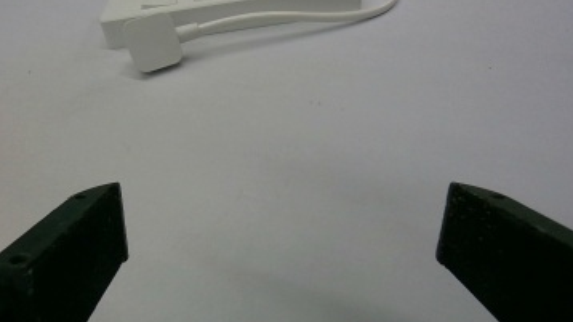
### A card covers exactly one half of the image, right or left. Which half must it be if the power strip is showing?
right

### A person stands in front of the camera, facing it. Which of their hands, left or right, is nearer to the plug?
right

